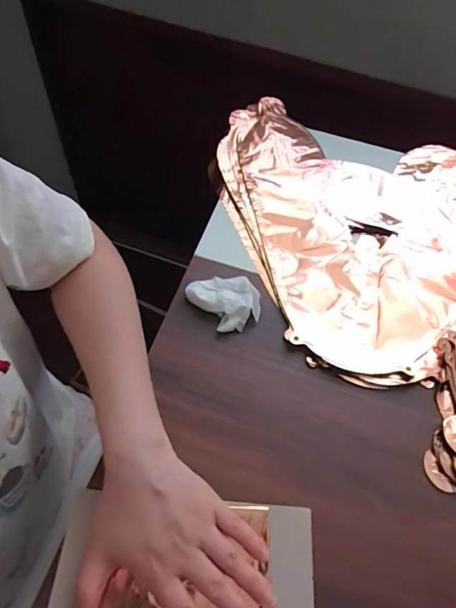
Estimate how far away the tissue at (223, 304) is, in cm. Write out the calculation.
Edges: (185, 295), (260, 295)
True size ≈ 7.9 cm
Size in the image = 260 − 185 = 75 px
Focal length ≈ 420 px
Depth = focal length × true size ÷ size in the image = 420 × 7.9 ÷ 75 = 44.2 cm
